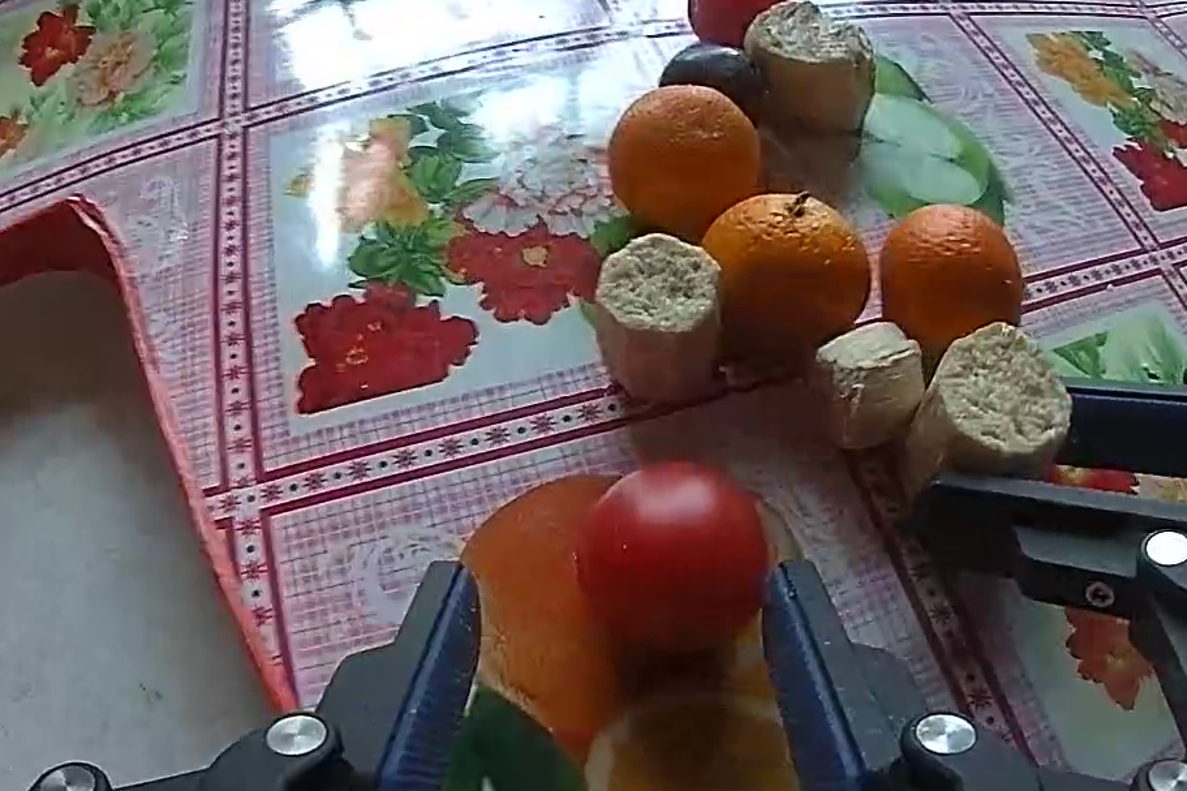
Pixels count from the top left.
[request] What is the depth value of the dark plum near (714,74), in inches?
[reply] Around 7.5 in.
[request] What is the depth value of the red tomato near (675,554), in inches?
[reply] Around 4.8 in.
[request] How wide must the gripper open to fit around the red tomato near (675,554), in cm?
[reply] It's about 3.1 cm across.
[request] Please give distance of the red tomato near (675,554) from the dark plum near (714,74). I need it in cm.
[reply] It's about 12.5 cm.
